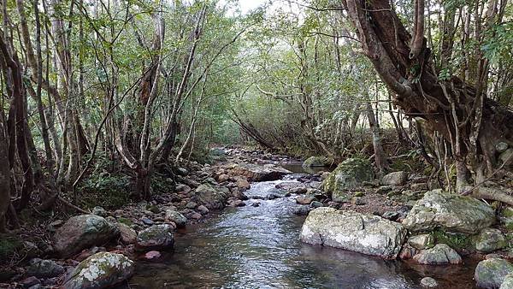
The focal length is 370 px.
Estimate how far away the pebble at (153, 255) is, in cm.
647.7
